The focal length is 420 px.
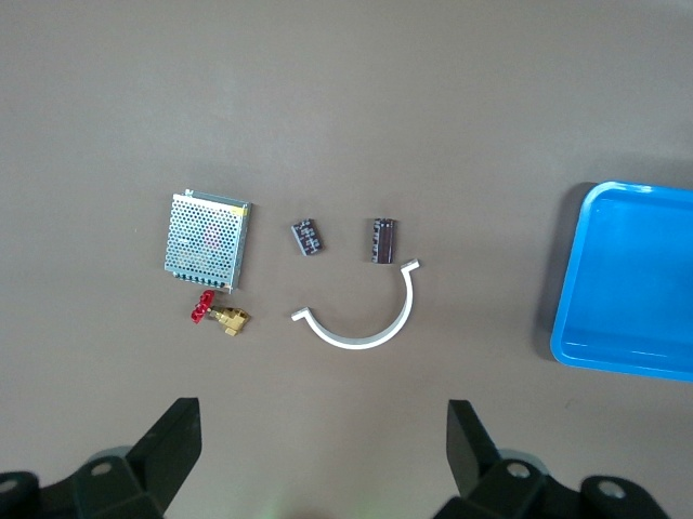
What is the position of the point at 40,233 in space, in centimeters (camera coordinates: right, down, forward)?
(-46.6, -4.7, 62.6)

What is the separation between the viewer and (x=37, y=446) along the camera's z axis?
2.267 ft

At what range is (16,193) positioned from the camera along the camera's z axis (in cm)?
61.6

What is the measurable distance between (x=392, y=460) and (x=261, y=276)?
0.361m

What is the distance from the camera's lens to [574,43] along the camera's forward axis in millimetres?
551

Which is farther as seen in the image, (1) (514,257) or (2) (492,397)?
(2) (492,397)

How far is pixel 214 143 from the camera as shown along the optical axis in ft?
1.943

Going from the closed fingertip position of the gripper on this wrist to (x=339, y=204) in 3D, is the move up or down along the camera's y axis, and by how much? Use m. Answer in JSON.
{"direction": "up", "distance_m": 0.147}

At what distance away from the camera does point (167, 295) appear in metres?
0.636

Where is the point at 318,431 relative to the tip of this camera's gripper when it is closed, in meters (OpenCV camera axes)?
(-0.039, 0.206, 0.503)

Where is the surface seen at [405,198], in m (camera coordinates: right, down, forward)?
(0.079, -0.093, 0.596)

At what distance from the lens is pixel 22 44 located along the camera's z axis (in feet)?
1.897

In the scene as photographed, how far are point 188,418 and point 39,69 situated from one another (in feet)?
2.191

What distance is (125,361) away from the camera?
0.659 m

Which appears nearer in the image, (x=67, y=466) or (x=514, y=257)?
(x=514, y=257)

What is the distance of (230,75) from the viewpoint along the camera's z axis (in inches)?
22.64

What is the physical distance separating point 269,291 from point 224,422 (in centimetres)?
23.2

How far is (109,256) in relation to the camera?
24.75 inches

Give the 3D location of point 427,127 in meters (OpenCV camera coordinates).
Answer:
(0.106, -0.189, 0.577)

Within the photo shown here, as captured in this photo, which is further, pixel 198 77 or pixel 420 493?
pixel 420 493

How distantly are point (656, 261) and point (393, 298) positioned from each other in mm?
381

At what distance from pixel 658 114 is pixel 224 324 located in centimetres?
67.2

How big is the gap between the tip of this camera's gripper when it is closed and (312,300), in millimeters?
467

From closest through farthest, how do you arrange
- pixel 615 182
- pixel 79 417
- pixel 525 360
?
pixel 615 182, pixel 525 360, pixel 79 417

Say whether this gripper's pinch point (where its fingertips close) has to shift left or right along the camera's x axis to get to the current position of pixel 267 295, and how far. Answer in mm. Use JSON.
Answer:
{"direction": "left", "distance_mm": 113}

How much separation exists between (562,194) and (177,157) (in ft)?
1.800

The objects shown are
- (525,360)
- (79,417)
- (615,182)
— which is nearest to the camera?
(615,182)
